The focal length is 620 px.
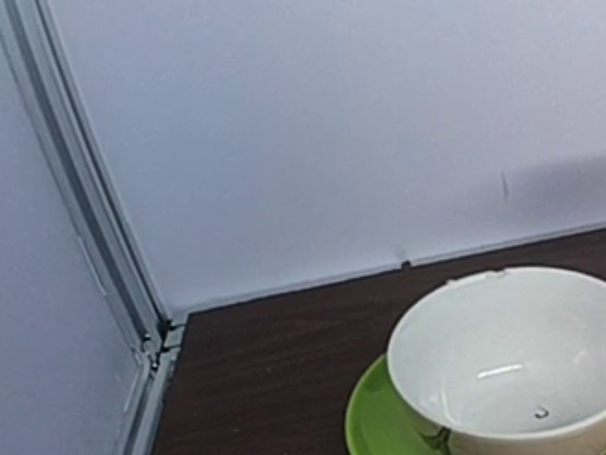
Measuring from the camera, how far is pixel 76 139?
446 mm

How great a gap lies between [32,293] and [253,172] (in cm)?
18.8

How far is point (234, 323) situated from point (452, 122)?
22.2 centimetres

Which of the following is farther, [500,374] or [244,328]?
[244,328]

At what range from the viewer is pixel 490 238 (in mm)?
490

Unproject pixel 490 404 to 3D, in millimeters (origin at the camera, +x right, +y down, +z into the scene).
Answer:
(93, 87, 287)

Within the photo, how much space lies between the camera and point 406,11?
423mm

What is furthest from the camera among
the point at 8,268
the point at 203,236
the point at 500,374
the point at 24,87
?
the point at 203,236

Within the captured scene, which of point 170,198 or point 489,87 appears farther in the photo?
point 170,198

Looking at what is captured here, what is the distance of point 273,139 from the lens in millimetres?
465

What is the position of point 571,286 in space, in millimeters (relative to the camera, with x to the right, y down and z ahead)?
(131, 27, 280)

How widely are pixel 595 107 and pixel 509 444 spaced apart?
0.332m

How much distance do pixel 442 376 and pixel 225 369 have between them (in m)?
0.172

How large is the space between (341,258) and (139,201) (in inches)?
6.71

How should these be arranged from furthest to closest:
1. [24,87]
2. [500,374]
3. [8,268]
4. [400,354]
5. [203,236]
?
[203,236] → [24,87] → [8,268] → [500,374] → [400,354]

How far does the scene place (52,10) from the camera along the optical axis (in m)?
0.427

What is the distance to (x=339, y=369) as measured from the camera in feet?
1.231

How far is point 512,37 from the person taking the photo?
1.396 ft

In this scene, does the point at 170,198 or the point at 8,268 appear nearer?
the point at 8,268

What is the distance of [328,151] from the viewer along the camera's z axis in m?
0.467

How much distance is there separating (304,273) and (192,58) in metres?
0.195

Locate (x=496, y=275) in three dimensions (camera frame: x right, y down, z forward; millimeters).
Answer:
(97, 23, 300)

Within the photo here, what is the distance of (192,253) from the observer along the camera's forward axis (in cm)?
50.4
